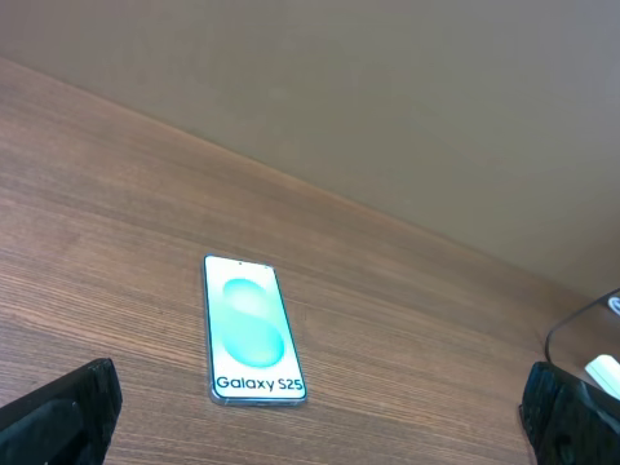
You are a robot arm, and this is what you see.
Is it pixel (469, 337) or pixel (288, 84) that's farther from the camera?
pixel (288, 84)
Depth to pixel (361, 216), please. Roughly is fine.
0.62 meters
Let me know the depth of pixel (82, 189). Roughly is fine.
0.39 meters
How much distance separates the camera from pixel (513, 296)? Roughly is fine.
0.64 meters
